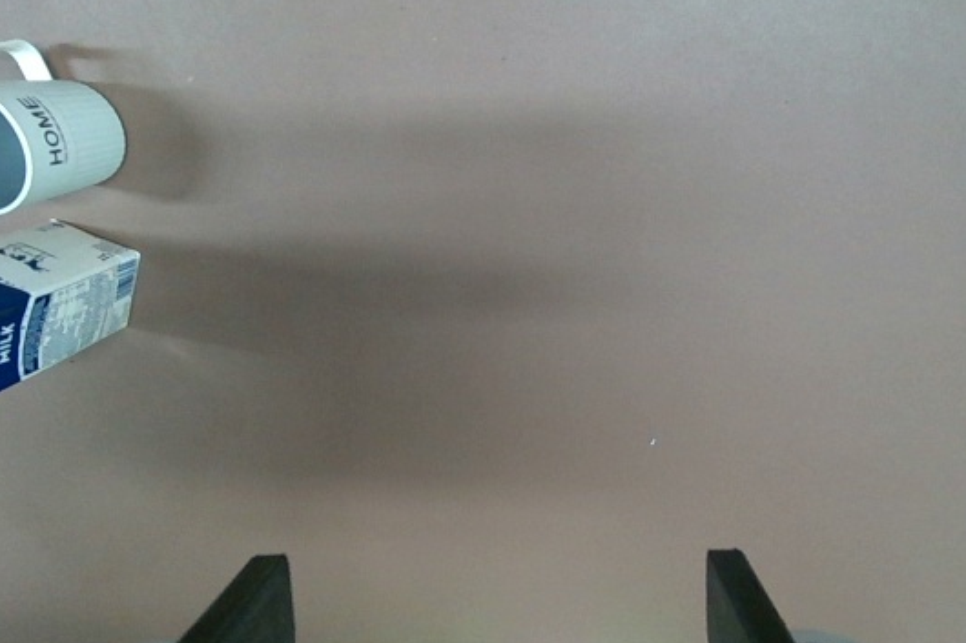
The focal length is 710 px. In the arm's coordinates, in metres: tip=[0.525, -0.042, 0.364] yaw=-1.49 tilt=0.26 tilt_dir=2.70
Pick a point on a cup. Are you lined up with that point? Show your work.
Cup: pixel (41, 137)
Going straight down, the gripper lands at: (596, 217)
Offset right in the image ≈ -0.347 m
Offset up in the image ≈ 0.066 m
Image right, in the arm's axes = (cos(yaw), sin(yaw)) = (cos(-1.49), sin(-1.49)) = (0.081, -0.997)
Image up, in the arm's axes = (-sin(yaw), cos(yaw)) = (0.997, 0.081)
Move = offset right × image right + offset up × image up = -0.347 × (0.081, -0.997) + 0.066 × (0.997, 0.081) = (0.038, 0.351) m
New position = tip + move = (0.525, -0.042) + (0.038, 0.351) = (0.563, 0.309) m
Distance to move = √(0.038² + 0.351²) = 0.353 m
Lined up (within 0.02 m)? 0.353 ≥ 0.02, so no
